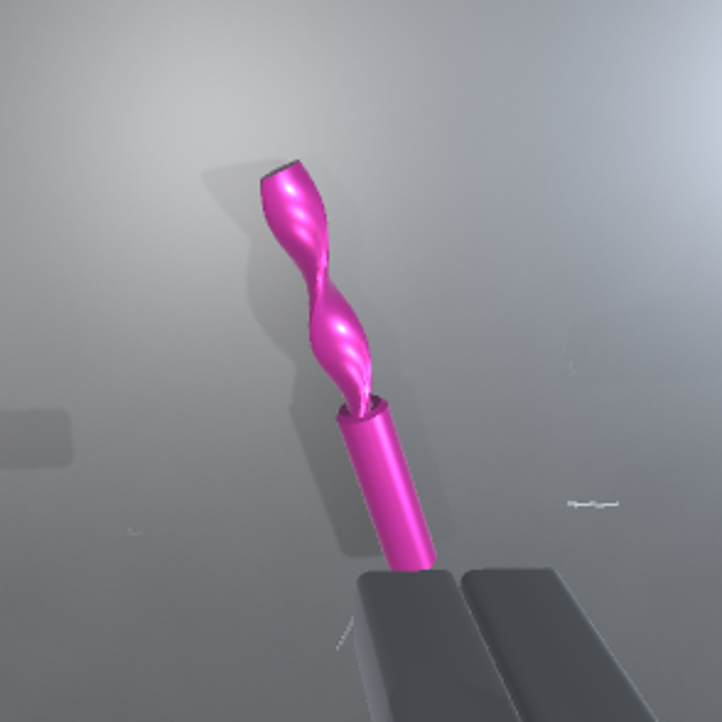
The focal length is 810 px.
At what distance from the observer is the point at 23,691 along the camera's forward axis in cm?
17.5

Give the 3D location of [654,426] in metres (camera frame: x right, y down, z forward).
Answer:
(0.061, 0.014, 0.183)

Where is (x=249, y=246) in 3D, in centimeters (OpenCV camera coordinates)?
(-2.2, -2.2, 15.2)

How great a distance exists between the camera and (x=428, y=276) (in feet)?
0.531

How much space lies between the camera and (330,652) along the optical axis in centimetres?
18.7

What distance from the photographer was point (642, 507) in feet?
0.623

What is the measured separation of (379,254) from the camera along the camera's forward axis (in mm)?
158

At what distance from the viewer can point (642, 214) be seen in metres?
0.167

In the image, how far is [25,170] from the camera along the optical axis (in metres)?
0.139

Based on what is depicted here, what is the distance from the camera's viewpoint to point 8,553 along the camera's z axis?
0.163 m

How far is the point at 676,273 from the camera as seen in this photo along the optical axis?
0.565ft
